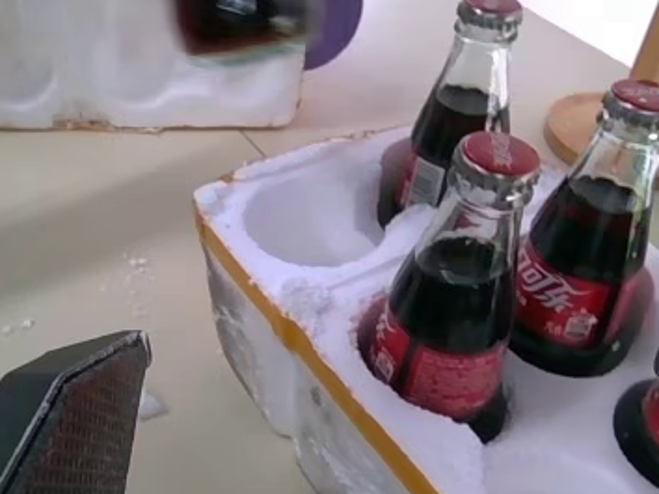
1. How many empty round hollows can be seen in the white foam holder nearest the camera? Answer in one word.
One
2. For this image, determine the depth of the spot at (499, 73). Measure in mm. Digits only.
341
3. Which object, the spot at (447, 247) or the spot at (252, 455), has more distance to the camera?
spot at (252, 455)
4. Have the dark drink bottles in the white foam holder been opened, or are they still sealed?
They still have their caps on.
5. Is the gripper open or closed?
It can't be told for sure, because only one dark finger is clearly in view at the lower left.
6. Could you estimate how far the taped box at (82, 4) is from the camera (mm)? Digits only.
494
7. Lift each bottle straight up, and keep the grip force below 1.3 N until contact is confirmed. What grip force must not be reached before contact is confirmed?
The grip force must stay below 1.3 N.
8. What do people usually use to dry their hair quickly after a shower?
A hair dryer
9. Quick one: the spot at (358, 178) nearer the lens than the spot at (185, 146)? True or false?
true
